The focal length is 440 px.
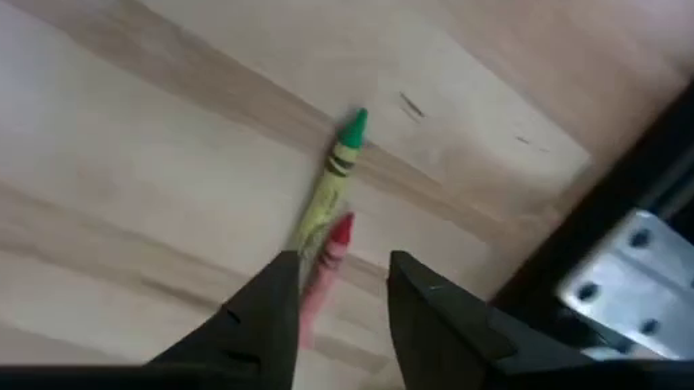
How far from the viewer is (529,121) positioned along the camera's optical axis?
176mm

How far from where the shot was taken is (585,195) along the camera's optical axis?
200 millimetres

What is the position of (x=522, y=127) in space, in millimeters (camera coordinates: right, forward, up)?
(68, 177, 26)

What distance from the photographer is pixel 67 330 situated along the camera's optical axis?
0.166 metres

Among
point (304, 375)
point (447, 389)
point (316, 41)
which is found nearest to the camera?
point (447, 389)

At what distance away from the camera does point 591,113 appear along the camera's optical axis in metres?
0.181

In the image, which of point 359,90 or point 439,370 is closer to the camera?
point 439,370

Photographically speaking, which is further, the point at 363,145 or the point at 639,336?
the point at 639,336

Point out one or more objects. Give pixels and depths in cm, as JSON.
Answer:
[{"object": "green crayon", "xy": [334, 186], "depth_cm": 15.9}, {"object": "red crayon", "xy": [326, 268], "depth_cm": 17.7}]

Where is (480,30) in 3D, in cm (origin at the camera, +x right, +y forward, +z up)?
(4.5, 15.5, 5.6)

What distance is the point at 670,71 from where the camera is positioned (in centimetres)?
18.2

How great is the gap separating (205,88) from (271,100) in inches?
0.86

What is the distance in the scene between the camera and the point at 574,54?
0.168 meters

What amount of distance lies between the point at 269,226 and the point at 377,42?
0.077 meters

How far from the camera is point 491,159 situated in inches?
7.06

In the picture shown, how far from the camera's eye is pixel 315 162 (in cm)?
16.1

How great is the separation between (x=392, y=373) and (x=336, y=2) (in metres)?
0.174

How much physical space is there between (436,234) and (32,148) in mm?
154
